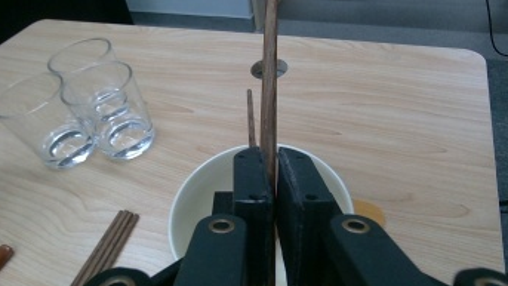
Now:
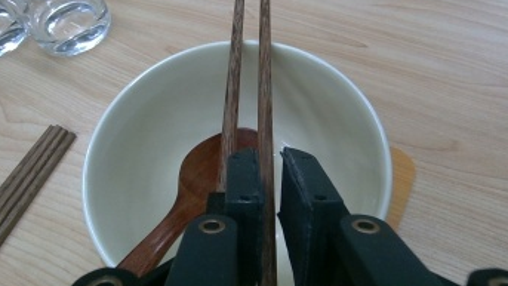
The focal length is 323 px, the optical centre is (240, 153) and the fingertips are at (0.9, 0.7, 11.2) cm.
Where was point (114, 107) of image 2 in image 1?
[181, 191]
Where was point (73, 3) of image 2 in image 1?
[127, 122]
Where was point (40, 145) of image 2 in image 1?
[115, 225]
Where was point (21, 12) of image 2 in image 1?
[93, 130]
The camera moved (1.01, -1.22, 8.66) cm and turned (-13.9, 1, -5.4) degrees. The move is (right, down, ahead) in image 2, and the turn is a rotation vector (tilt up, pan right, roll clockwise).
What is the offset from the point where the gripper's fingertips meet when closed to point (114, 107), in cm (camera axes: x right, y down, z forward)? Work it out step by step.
In image 1: (181, 191)
Lens distortion: small
Corrected for the turn = (181, 191) rotated by (13.9, -1, 5.4) degrees = (175, 106)
Parallax in x = 175 − 114 = 61 px
Pixels from centre = 175 − 240 = -65 px
Depth = (focal length × move right − pixels from centre × move ahead) / parallax = (323 × 1.01 − (-65) × 8.66) / 61 = (326.23 − (-562.9)) / 61 = 889.13 / 61 = 14.6 cm
Right of the camera = (x − centre x) × depth / focal length = (114 − 240) × 14.6 / 323 = -5.7 cm
Down from the camera = (y − centre y) × depth / focal length = (107 − 153) × 14.6 / 323 = -2.1 cm
Offset = (right, down, depth) − fingertips = (-5.7, -2.1, 14.6) − (0.9, 0.7, 11.2) = (-6.6, -2.8, 3.4) cm
If I closed now, would that point be between the fingertips? no
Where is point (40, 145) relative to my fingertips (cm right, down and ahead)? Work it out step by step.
In image 1: (115, 225)
Lens distortion: small
Corrected for the turn = (115, 225) rotated by (13.9, -1, 5.4) degrees = (108, 134)
Parallax in x = 108 − 40 = 68 px
Pixels from centre = 108 − 240 = -132 px
Depth = (focal length × move right − pixels from centre × move ahead) / parallax = (323 × 1.01 − (-132) × 8.66) / 68 = (326.23 − (-1143.12)) / 68 = 1469.35 / 68 = 21.6 cm
Right of the camera = (x − centre x) × depth / focal length = (40 − 240) × 21.6 / 323 = -13.4 cm
Down from the camera = (y − centre y) × depth / focal length = (145 − 153) × 21.6 / 323 = -0.5 cm
Offset = (right, down, depth) − fingertips = (-13.4, -0.5, 21.6) − (0.9, 0.7, 11.2) = (-14.3, -1.2, 10.4) cm
If I closed now, would that point be between the fingertips? no
